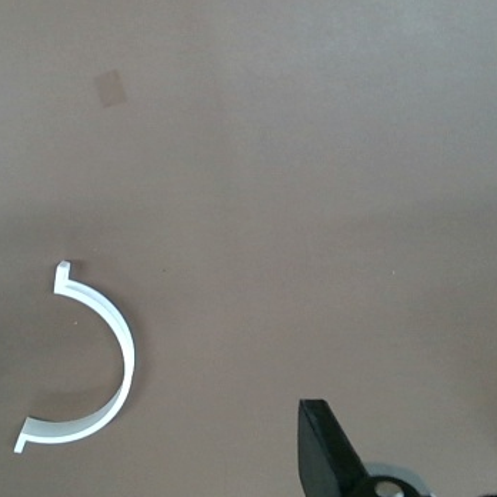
(1) Which way is the white curved clip from the gripper, left or right?
A) right
B) left
Solution: B
(2) Tell me the along-axis distance from the gripper's tips to the white curved clip.
A) 0.23 m
B) 0.37 m
Solution: B
(3) Report the white curved clip's offset above or below the gripper's aim line in the gripper's frame.
A) down: 0.19 m
B) up: 0.19 m
Solution: A
